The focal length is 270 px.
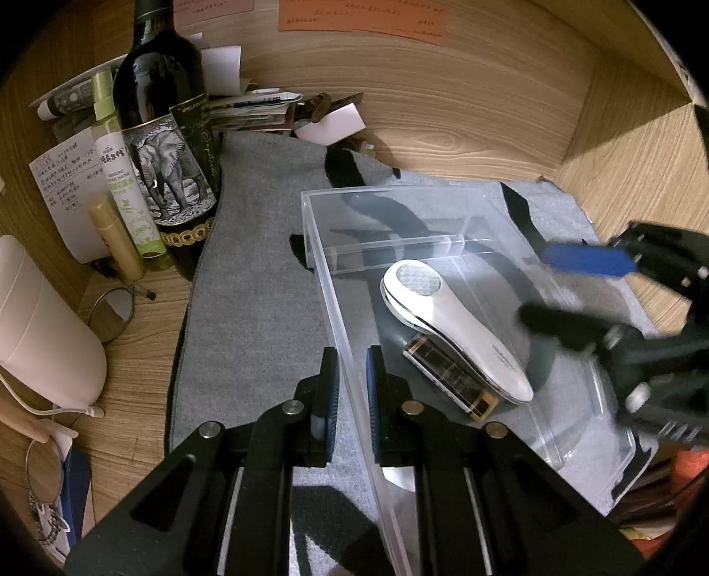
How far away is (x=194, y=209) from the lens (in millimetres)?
177

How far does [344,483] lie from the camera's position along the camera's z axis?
13.4 cm

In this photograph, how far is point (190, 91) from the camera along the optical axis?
12.4 cm

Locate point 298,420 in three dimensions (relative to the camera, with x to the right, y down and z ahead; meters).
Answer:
(-0.016, 0.040, 0.072)

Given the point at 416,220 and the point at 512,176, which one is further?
the point at 512,176

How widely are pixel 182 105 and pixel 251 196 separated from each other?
0.118 meters

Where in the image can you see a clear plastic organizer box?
(328, 266)

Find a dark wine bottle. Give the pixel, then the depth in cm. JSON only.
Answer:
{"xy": [169, 146], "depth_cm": 13.1}

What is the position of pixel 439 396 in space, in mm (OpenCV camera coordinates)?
(62, 79, 177)

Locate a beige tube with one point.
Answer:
(115,235)

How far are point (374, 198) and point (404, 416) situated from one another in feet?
0.566

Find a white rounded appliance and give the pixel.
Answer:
(40, 332)

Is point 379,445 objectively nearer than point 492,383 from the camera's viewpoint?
Yes

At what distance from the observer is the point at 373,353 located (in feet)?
0.368

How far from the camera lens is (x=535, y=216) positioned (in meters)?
0.337

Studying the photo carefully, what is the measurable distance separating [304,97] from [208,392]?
0.343 meters

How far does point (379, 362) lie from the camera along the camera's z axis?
0.348 ft

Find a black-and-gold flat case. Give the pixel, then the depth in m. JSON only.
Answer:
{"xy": [452, 377], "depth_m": 0.174}

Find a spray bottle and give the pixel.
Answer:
[124,177]

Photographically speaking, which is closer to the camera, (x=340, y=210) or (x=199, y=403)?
(x=199, y=403)

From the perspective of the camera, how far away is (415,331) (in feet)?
0.688

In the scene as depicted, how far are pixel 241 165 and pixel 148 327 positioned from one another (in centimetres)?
17.2

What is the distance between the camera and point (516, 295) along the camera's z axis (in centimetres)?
24.4
